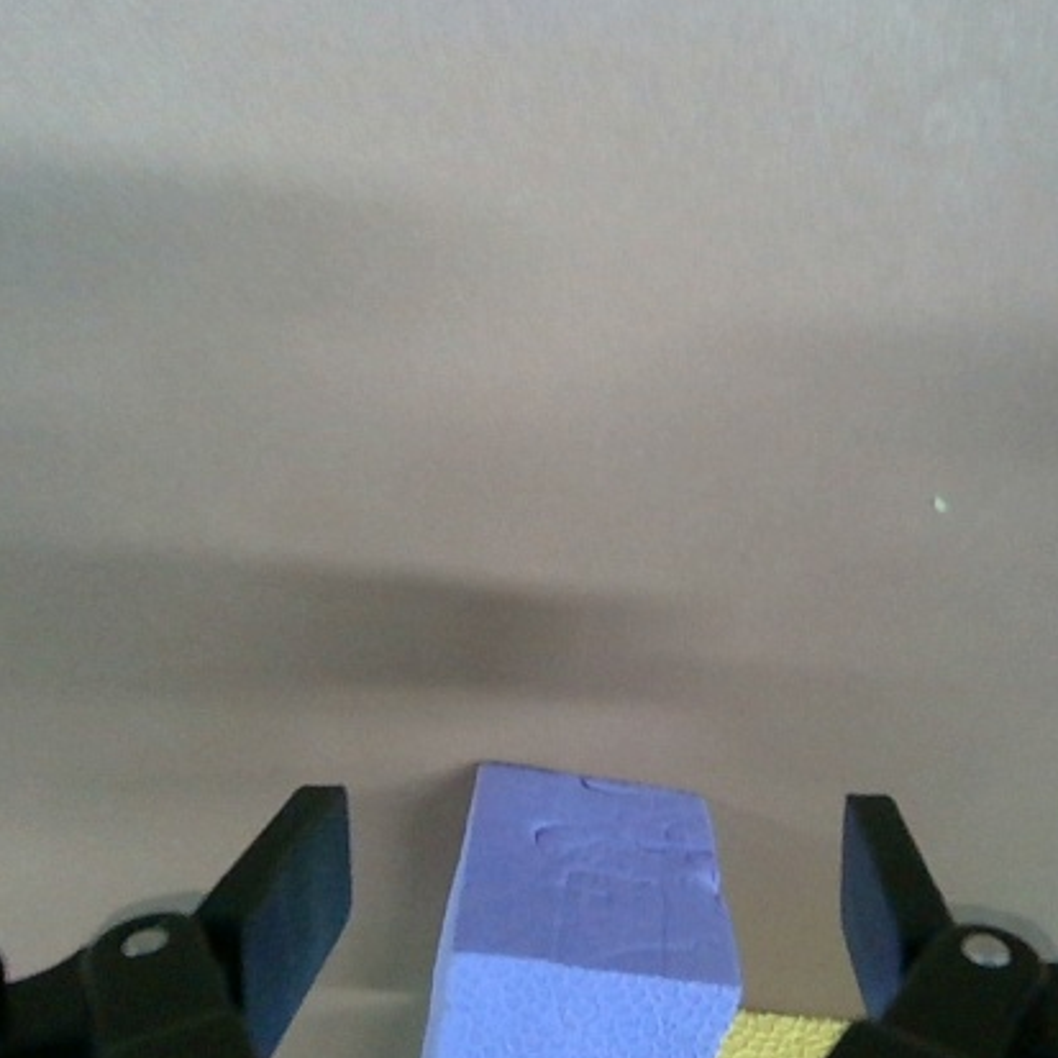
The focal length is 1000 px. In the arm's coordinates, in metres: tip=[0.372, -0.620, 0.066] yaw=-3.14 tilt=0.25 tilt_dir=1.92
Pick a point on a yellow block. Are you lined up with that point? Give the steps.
Yellow block: pixel (772, 1049)
Spot straight below the gripper: (586, 646)
Offset right in the image: about 0.046 m
Offset up in the image: about -0.124 m
Image right, in the arm's axes = (cos(yaw), sin(yaw)) = (cos(-3.14), sin(-3.14)) = (-1.000, -0.002)
Image up, in the arm's axes = (-sin(yaw), cos(yaw)) = (0.002, -1.000)
Move = offset right * image right + offset up * image up = 0.046 * (-1.000, -0.002) + (-0.124) * (0.002, -1.000) = (-0.046, 0.124) m
Goal = tip + move = (0.372, -0.620) + (-0.046, 0.124) = (0.326, -0.496) m
Length of the move = sqrt((-0.046)^2 + 0.124^2) = 0.132 m
Lined up (within 0.02 m)? 0.132 >= 0.02, so no
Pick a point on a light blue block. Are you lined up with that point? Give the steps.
Light blue block: pixel (585, 969)
Spot straight below the gripper: (586, 646)
Offset right in the image: about -0.003 m
Offset up in the image: about -0.034 m
Image right, in the arm's axes = (cos(yaw), sin(yaw)) = (cos(-3.14), sin(-3.14)) = (-1.000, -0.002)
Image up, in the arm's axes = (-sin(yaw), cos(yaw)) = (0.002, -1.000)
Move = offset right * image right + offset up * image up = -0.003 * (-1.000, -0.002) + (-0.034) * (0.002, -1.000) = (0.003, 0.034) m
Goal = tip + move = (0.372, -0.620) + (0.003, 0.034) = (0.375, -0.586) m
Length of the move = sqrt(0.003^2 + 0.034^2) = 0.034 m
Lined up (within 0.02 m)? 0.034 >= 0.02, so no
